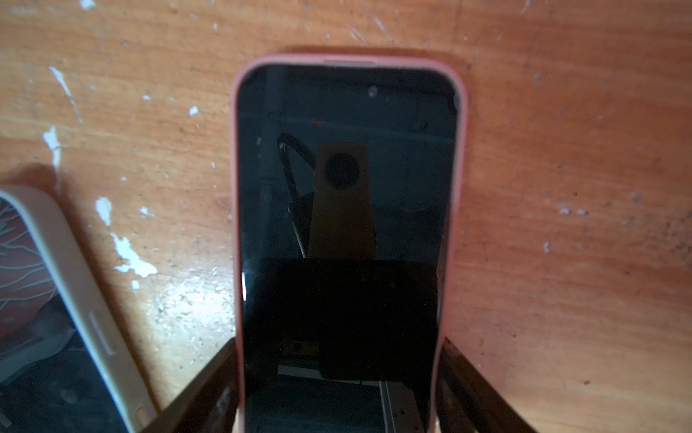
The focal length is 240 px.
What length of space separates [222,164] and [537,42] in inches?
4.63

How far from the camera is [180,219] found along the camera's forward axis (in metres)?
0.092

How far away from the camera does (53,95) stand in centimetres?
8.6

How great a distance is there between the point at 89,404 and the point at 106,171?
0.264 feet

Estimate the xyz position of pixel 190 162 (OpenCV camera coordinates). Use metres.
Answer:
(-0.054, -0.016, 0.089)

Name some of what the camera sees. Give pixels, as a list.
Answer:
- phone (393, 169)

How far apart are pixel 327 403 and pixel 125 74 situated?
0.131 m

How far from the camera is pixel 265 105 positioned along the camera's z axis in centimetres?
8.1

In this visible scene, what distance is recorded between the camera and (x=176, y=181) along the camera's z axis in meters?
0.090

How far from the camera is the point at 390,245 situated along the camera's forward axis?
8.4cm

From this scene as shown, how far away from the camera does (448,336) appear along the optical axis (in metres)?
0.097

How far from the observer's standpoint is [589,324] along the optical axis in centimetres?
9.6

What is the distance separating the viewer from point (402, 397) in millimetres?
87

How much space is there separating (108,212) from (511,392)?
0.173m

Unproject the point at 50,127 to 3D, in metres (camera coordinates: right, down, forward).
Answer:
(-0.104, -0.028, 0.088)
